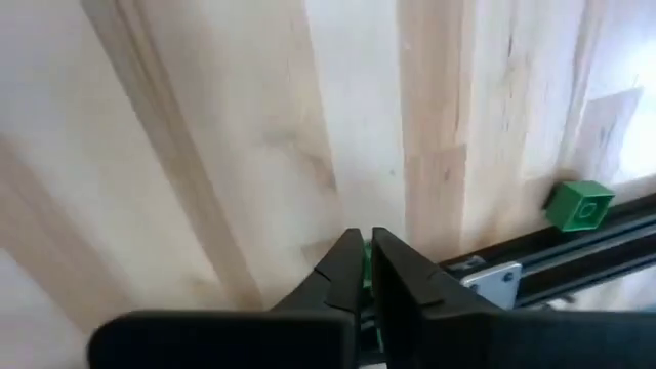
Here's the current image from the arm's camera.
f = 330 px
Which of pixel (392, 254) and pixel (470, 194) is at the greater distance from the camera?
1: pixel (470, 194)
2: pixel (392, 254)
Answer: 1
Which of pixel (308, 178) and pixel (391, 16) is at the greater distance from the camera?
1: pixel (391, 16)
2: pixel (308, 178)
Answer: 2
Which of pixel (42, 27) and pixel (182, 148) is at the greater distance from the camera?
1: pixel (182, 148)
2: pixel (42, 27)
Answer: 1
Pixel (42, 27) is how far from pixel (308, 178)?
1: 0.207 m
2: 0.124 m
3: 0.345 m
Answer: 2
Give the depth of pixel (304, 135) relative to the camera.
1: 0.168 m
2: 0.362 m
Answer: 1
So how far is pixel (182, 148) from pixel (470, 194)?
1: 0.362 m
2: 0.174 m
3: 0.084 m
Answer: 2
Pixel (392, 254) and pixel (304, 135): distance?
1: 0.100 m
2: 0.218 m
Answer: 1
